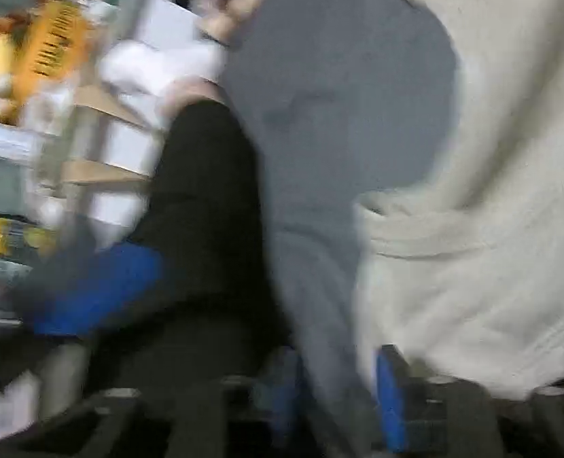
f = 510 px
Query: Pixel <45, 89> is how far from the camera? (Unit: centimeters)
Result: 94.8 cm
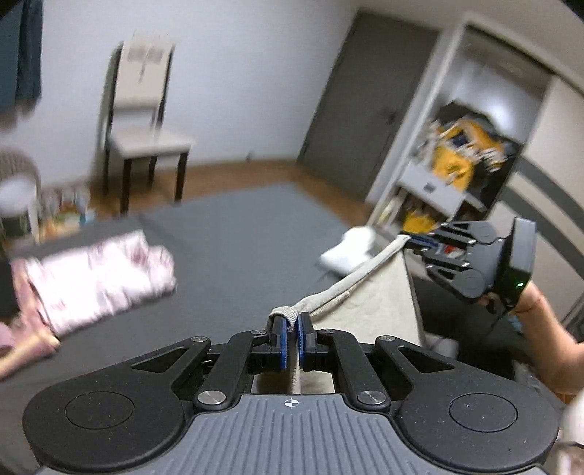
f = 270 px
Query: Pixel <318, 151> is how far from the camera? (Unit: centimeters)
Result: 279.8 cm
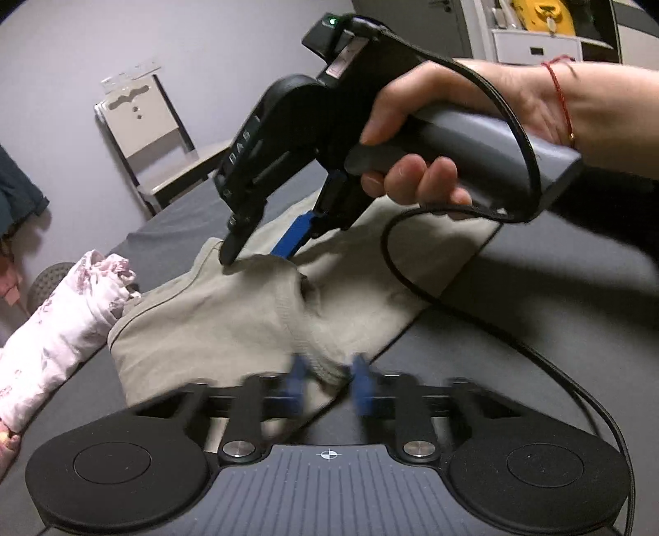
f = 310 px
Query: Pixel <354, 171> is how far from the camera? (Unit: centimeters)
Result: 19.2 cm
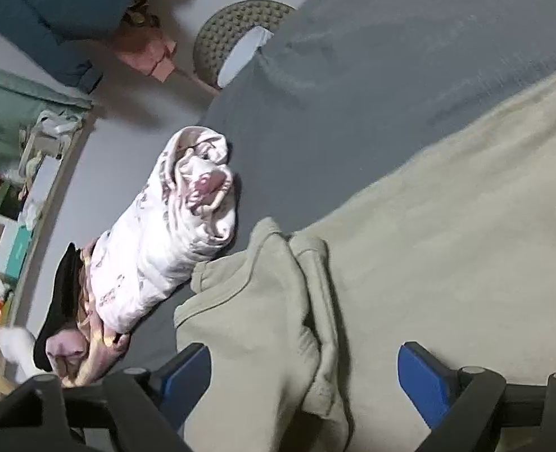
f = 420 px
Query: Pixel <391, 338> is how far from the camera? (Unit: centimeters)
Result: 17.7 cm
